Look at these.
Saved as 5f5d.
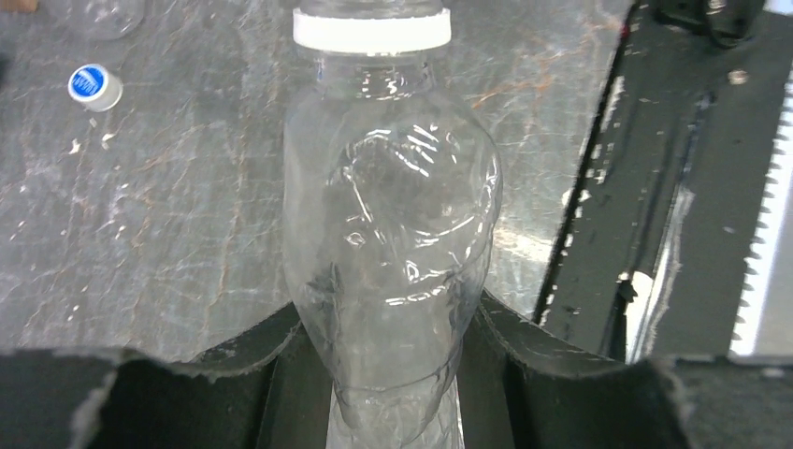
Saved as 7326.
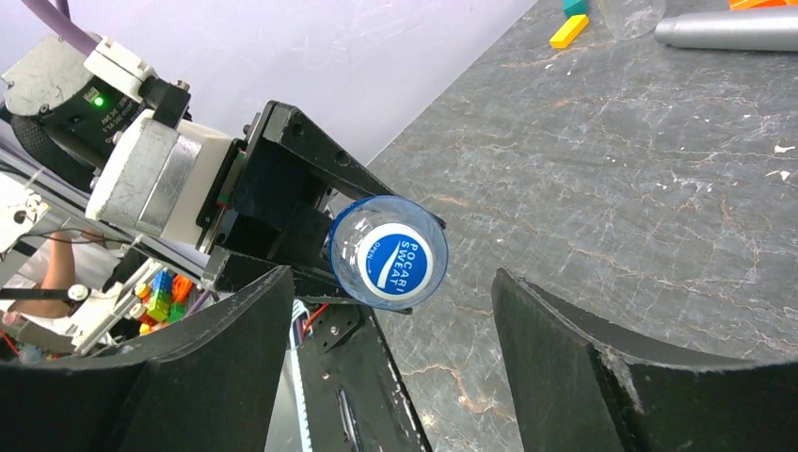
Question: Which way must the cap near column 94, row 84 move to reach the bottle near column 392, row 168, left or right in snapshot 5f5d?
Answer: Right.

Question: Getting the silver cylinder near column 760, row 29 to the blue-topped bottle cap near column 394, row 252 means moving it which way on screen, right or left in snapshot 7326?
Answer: Left.

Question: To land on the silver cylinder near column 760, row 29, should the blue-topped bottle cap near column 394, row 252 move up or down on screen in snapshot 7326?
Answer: Up.

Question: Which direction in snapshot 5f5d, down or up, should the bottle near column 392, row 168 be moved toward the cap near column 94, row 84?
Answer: Up.

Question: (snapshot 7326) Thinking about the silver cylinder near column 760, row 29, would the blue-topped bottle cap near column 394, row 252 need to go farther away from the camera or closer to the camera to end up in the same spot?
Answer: Farther.

